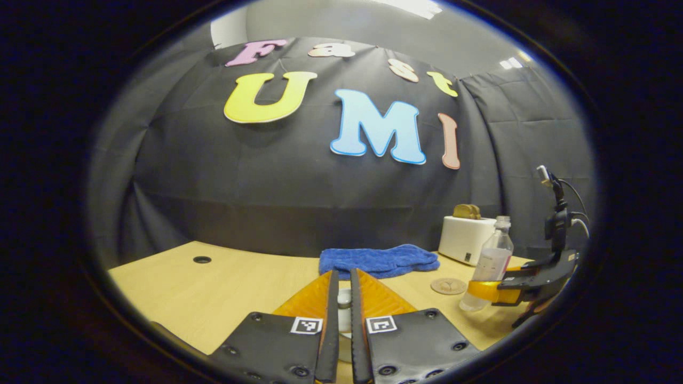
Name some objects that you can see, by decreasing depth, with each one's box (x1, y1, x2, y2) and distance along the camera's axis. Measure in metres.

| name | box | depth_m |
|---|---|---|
| blue letter M | [330, 89, 426, 164] | 0.554 |
| yellow letter U | [224, 71, 317, 123] | 0.457 |
| blue towel | [319, 244, 440, 280] | 0.447 |
| round wooden coaster | [431, 278, 467, 295] | 0.299 |

